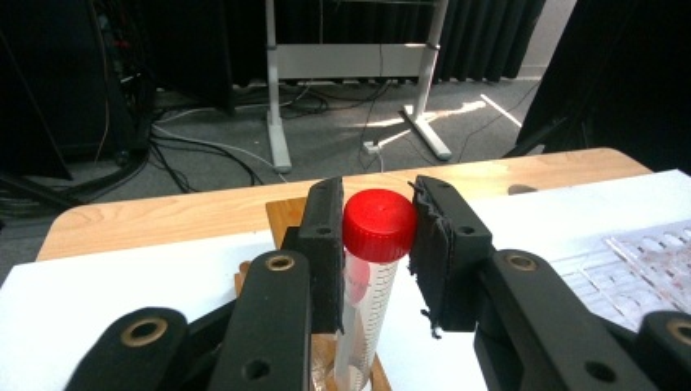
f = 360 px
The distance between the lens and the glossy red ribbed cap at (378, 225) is 8.8 cm.
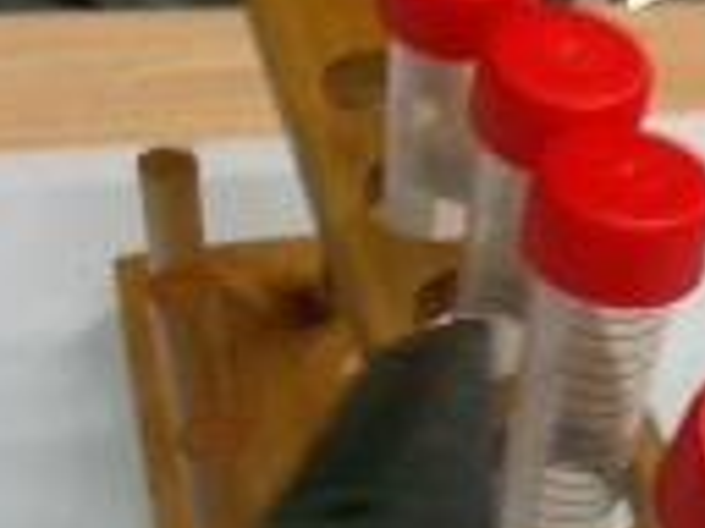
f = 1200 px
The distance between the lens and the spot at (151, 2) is 156.3 cm.
